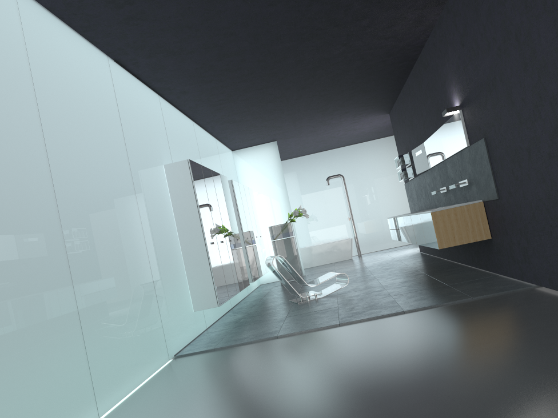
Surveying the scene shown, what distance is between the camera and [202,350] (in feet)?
20.3

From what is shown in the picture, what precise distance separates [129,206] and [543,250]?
4.61 m

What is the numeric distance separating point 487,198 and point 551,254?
1734 millimetres

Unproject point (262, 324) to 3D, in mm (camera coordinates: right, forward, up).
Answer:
(-233, 7225, -1648)

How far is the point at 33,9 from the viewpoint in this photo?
15.3 feet

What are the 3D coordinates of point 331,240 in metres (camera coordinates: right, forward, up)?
(1.83, 17.48, -1.08)

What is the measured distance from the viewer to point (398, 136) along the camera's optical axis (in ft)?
42.6

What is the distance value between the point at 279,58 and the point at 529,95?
12.5 feet

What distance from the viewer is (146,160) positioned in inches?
269

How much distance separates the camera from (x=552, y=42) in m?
4.30

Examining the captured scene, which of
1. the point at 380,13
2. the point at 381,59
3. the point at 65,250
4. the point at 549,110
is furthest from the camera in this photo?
the point at 381,59

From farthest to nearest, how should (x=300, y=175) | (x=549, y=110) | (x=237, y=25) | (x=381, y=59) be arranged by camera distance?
1. (x=300, y=175)
2. (x=381, y=59)
3. (x=237, y=25)
4. (x=549, y=110)

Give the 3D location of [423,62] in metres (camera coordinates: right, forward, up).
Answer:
(2.50, 8.77, 2.53)

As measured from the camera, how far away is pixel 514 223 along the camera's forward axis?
6.08 meters

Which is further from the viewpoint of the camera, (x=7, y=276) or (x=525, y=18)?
(x=525, y=18)

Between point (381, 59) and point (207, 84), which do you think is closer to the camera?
point (207, 84)

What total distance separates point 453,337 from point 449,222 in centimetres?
297

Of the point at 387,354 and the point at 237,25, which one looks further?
the point at 237,25

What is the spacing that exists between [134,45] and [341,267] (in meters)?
9.21

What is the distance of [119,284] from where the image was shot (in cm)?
516

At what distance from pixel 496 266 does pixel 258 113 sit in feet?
18.7

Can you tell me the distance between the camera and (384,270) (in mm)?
10859

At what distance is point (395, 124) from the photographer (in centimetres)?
1294
